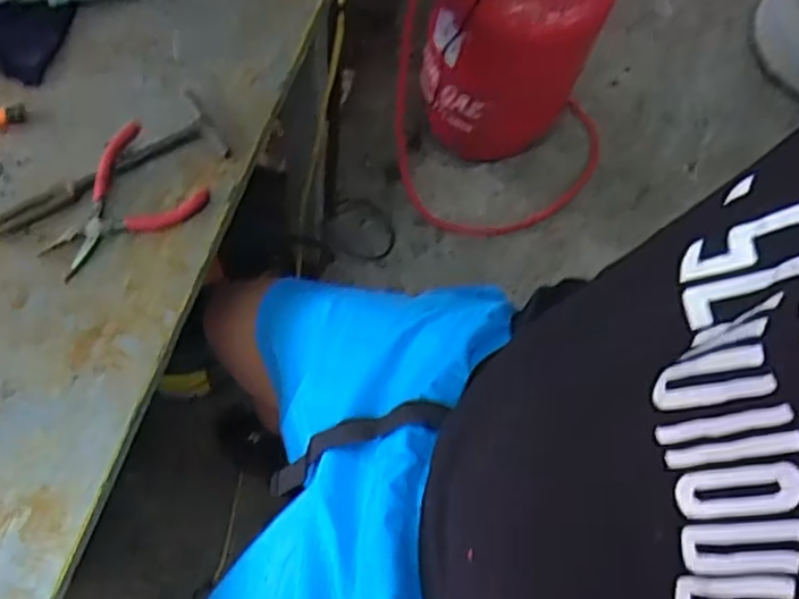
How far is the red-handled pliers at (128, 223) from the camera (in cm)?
64.4
